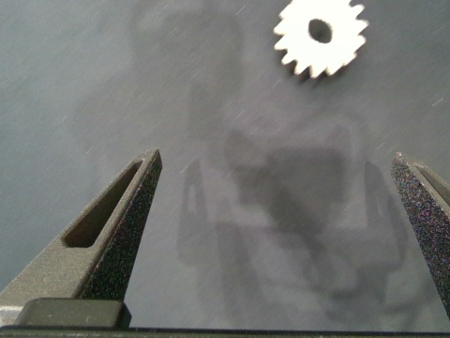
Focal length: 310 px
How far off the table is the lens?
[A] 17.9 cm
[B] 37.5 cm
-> A
